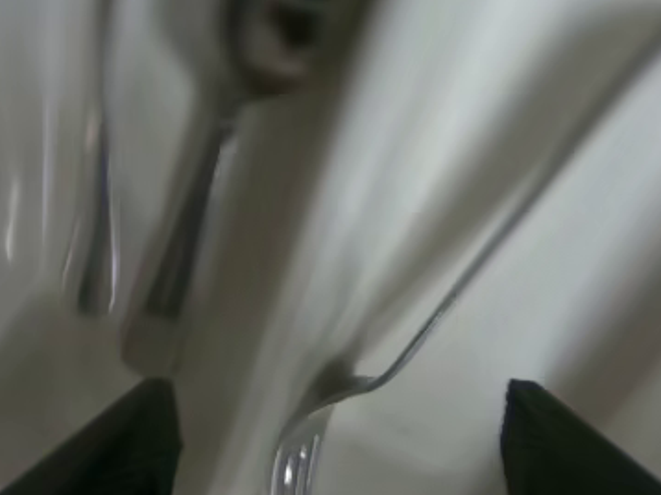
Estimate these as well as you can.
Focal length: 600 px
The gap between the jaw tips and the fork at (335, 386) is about 9.6 cm.
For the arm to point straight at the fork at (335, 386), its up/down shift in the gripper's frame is 6.3 cm down.
